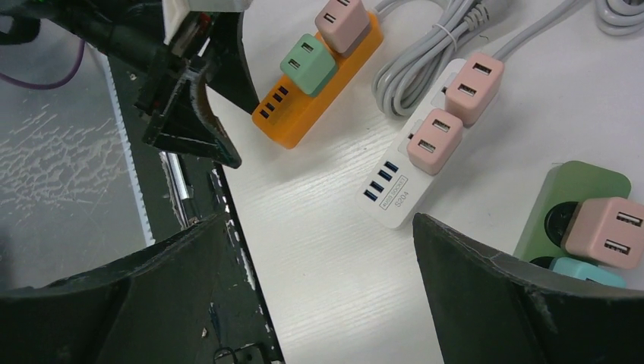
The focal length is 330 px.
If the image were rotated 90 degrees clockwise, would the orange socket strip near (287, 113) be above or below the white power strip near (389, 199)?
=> above
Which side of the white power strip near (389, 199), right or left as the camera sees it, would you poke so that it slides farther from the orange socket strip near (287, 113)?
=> left
